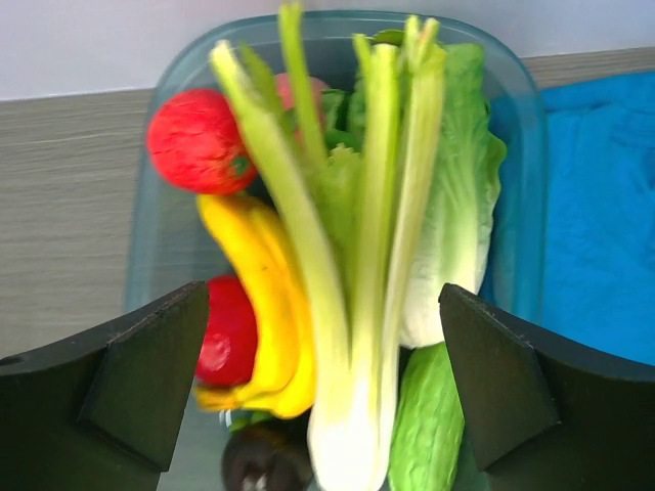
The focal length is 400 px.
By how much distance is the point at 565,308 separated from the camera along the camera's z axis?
0.898 feet

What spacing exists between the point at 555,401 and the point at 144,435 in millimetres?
94

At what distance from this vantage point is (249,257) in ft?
0.816

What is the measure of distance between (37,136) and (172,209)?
0.516ft

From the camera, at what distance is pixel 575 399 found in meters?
0.067

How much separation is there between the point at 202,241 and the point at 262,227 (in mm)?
105

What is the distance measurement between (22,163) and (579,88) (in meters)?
0.477

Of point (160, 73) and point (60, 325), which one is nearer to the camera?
point (160, 73)

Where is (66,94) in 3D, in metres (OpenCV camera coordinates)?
(-0.243, -0.139, 0.366)

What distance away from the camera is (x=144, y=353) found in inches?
3.90

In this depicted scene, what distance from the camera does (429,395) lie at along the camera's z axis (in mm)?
260

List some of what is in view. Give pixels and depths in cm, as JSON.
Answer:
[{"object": "teal tub", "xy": [520, 174], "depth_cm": 23.8}, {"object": "bananas", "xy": [256, 286], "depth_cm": 24.4}, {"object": "celery stalk", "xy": [381, 174], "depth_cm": 18.1}]

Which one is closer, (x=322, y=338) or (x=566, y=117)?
(x=322, y=338)

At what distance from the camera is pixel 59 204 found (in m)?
0.364

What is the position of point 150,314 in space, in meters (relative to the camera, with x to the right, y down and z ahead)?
(-0.048, 0.019, 0.107)

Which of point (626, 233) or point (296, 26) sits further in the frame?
point (626, 233)

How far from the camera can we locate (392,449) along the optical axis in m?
0.262

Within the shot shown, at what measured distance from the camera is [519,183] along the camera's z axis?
0.782 ft
